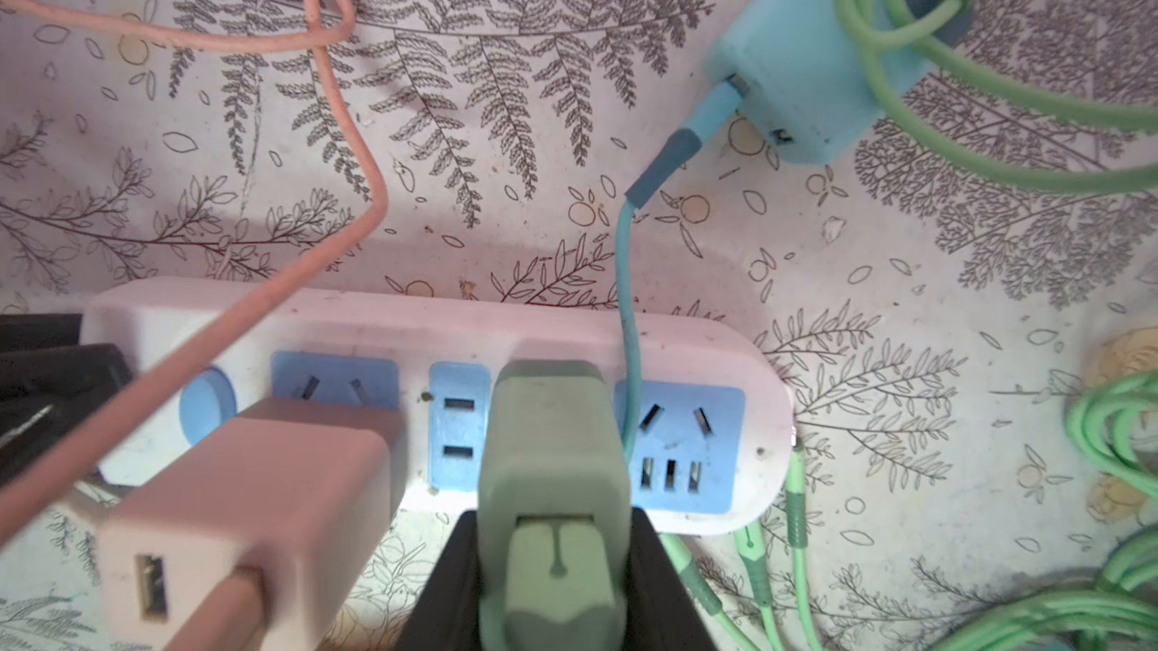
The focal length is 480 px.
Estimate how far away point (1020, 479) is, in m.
0.154
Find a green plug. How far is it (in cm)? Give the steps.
Pixel: (549, 442)
Edges: (477, 531), (629, 531)
Span in pixels = 629 - 477 = 152 px
Physical span ≈ 2.4 cm
Distance = focal length * physical span / span in pixels = 480 * 2.4 / 152 = 7.6 cm
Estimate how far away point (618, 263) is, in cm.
13.1
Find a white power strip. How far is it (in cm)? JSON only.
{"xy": [399, 318], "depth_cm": 12.6}
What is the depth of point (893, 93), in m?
0.109
